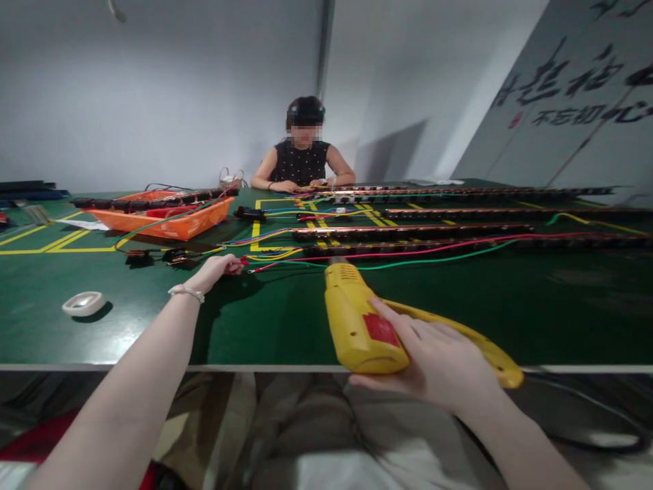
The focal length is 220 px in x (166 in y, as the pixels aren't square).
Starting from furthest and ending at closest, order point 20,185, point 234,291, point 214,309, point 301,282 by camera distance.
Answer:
point 20,185
point 301,282
point 234,291
point 214,309

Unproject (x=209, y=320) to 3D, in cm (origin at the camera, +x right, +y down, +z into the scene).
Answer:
(-17.3, 15.4, 29.5)

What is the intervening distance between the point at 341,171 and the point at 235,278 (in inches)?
45.34

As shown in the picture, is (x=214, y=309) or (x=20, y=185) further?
(x=20, y=185)

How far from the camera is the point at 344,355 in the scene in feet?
0.821

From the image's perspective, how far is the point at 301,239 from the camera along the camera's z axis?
0.599 m

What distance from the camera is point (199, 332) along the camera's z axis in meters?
0.273

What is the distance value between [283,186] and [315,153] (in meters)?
0.430

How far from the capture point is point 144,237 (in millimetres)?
535

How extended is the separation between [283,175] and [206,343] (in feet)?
4.209

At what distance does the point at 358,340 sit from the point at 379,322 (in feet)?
0.120

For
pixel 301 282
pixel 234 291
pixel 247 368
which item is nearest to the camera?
pixel 247 368

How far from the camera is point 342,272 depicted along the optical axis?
0.368 m

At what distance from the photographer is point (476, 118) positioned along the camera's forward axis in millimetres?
2942

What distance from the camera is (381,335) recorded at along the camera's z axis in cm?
25.1

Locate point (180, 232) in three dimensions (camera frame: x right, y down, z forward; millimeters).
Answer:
(-378, -45, 496)

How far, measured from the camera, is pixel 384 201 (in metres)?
0.968

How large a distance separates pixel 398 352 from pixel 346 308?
7.5cm

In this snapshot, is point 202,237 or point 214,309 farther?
point 202,237

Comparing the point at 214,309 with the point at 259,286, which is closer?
the point at 214,309

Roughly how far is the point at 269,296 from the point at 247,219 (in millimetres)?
454

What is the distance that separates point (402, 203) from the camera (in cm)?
99.2

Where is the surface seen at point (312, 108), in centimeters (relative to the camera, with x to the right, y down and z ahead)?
(-7.1, -86.7, 107.4)
